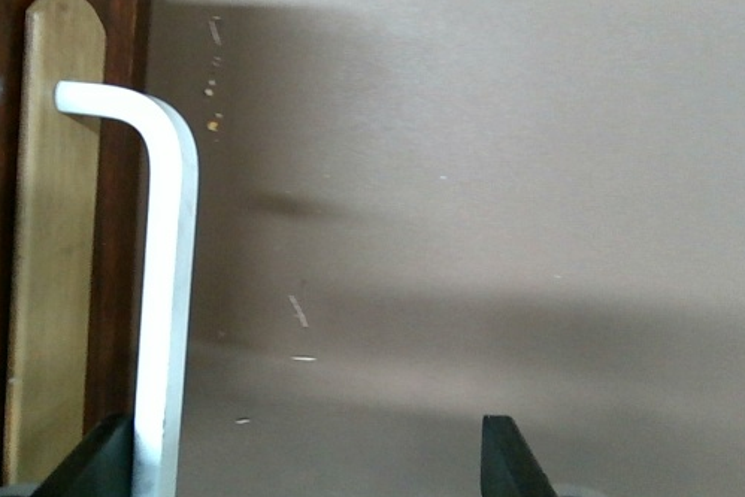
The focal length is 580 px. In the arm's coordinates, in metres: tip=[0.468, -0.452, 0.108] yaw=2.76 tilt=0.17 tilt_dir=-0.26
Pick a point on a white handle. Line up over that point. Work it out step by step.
White handle: pixel (170, 144)
Where the gripper would land: (370, 310)
Error right in the picture ≈ -0.027 m
Error up in the picture ≈ 0.081 m
Picture right, in the arm's axes = (cos(yaw), sin(yaw)) = (cos(2.76), sin(2.76)) = (-0.928, 0.372)
Picture up, in the arm's axes = (-sin(yaw), cos(yaw)) = (-0.372, -0.928)
Move = error right × picture right + error up × picture up = -0.027 × (-0.928, 0.372) + 0.081 × (-0.372, -0.928) = (-0.005, -0.085) m
Goal = tip + move = (0.468, -0.452) + (-0.005, -0.085) = (0.463, -0.537) m
Length of the move = √((-0.005)² + (-0.085)²) = 0.085 m
Lined up before moving (within 0.02 m)? 0.085 ≥ 0.02, so no
